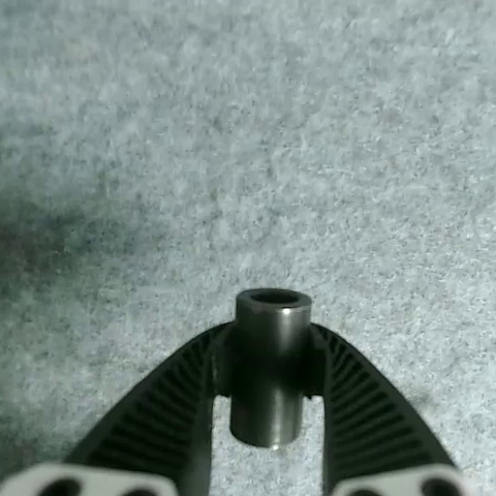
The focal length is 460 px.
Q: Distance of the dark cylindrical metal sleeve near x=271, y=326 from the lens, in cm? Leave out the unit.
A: 11.4
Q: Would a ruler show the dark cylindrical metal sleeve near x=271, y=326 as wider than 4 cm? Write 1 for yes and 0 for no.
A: 0
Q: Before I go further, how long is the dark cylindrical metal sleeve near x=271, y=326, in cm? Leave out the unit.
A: 4.0
